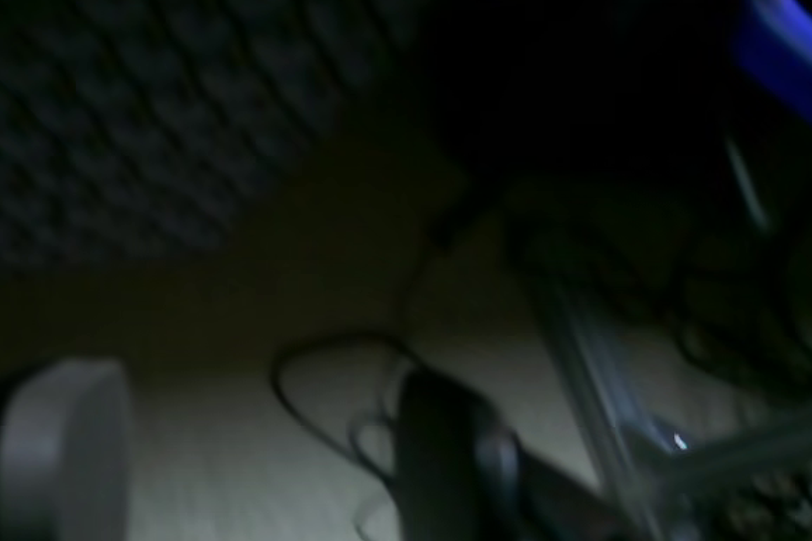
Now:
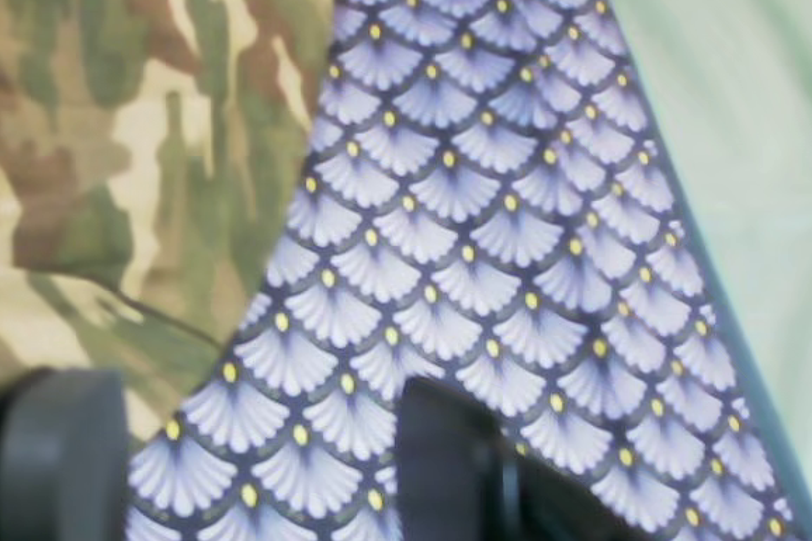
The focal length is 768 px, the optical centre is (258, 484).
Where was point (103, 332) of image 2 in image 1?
out of view
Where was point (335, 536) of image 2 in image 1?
out of view
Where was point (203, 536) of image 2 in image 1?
out of view
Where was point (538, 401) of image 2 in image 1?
out of view
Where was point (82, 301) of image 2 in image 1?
out of view
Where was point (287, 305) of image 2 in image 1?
out of view
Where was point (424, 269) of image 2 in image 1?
out of view
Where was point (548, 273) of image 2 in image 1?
out of view
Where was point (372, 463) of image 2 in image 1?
out of view
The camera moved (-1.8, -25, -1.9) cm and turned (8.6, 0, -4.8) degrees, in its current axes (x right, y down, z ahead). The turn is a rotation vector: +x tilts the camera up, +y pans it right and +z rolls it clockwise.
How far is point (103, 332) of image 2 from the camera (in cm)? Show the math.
Match in image 1: out of view, so can't triangulate
Estimated depth ≈ 21.7 cm
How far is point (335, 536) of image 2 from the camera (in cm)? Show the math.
Match in image 1: out of view, so can't triangulate
Estimated depth ≈ 22.0 cm
